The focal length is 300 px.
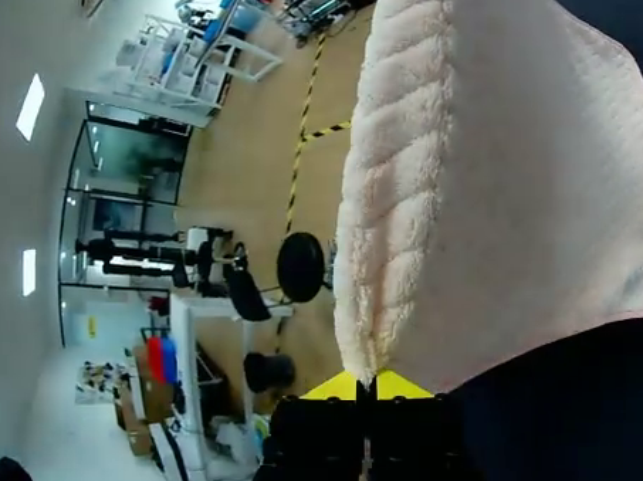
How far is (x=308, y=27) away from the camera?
208.3 cm

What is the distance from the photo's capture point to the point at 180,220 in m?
4.047

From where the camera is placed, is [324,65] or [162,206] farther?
[162,206]

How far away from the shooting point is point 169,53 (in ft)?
8.969

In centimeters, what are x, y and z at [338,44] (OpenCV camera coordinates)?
(7.5, -142.4, 185.1)

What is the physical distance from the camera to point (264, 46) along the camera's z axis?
283.5 cm

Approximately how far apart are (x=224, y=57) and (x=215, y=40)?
5.162ft

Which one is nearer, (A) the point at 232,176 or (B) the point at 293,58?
(B) the point at 293,58

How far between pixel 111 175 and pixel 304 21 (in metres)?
3.298

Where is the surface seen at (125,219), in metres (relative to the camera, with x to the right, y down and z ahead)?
(-2.877, -0.332, 3.711)

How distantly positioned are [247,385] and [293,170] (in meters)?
1.419

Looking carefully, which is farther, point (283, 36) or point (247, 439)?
point (283, 36)

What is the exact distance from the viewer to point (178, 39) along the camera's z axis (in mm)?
2721

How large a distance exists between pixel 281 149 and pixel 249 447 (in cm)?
221.1

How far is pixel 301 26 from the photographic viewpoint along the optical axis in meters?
2.113

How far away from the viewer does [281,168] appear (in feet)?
7.039

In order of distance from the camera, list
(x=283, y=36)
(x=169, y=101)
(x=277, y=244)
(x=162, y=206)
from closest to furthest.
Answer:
1. (x=277, y=244)
2. (x=283, y=36)
3. (x=169, y=101)
4. (x=162, y=206)

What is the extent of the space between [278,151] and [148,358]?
5.538 feet

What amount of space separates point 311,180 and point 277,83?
1.233m

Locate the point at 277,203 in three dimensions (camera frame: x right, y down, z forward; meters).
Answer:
(-0.316, -0.262, 2.125)

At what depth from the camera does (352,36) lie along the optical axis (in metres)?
1.751

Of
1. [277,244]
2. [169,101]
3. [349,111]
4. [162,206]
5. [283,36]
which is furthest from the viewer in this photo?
[162,206]

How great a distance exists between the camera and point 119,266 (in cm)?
213.0
